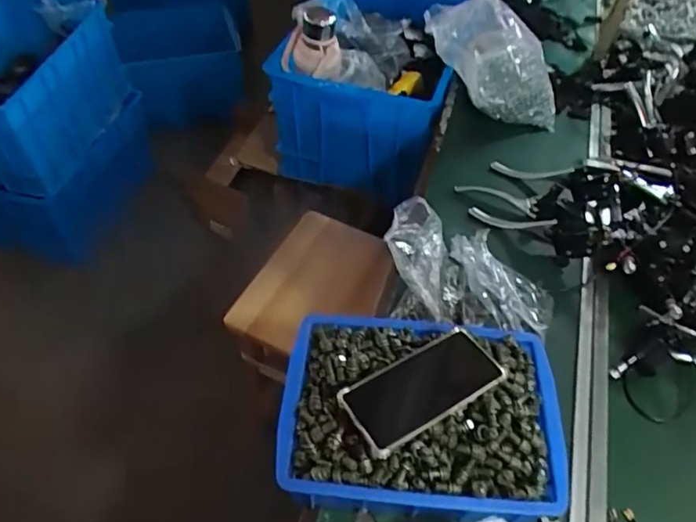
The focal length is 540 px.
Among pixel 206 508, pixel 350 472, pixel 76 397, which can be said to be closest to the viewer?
pixel 350 472

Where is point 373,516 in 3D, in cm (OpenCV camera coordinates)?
(2.9, 28.3, 60.4)

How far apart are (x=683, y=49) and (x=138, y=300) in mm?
1652

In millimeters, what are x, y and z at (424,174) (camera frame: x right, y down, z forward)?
(140, -157, 976)

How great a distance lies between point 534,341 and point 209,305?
1241 mm

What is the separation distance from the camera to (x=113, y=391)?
5.854 ft

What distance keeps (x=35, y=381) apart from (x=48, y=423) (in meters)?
0.164

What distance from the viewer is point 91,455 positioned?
5.631ft

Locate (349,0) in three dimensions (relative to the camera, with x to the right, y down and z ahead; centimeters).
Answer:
(0.5, -67.3, 139.2)

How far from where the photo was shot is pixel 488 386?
55.8 cm

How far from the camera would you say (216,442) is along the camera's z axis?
162.8 centimetres

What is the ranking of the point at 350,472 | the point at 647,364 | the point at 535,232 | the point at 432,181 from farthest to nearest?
the point at 432,181
the point at 535,232
the point at 647,364
the point at 350,472

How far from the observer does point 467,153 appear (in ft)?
3.366

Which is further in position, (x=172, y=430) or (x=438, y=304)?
(x=172, y=430)

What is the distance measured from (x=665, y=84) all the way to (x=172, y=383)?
1.556m

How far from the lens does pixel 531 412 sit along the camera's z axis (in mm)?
583

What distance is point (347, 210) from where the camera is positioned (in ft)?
5.266

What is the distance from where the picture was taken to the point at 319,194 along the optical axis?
155.9cm

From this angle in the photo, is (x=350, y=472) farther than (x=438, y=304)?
No

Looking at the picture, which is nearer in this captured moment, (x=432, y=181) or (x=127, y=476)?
(x=432, y=181)

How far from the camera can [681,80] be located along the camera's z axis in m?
0.958

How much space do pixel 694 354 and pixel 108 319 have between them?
1695 mm

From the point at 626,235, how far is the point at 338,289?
1.680ft
